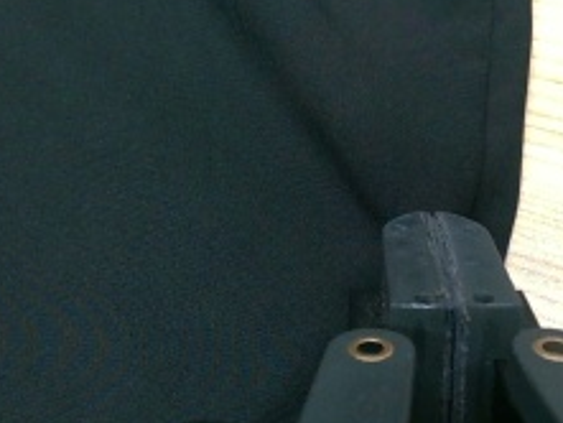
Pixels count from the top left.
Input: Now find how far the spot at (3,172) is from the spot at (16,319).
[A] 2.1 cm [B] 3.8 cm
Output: B
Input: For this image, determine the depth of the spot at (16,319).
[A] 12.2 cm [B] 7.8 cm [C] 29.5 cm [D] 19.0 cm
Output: A
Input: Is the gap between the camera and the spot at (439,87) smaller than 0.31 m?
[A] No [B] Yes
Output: B
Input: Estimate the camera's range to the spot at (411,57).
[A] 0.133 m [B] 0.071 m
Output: A
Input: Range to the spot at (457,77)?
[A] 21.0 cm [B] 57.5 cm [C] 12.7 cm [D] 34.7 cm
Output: C
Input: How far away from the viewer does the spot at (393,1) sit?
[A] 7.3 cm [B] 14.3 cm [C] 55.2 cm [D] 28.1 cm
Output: B
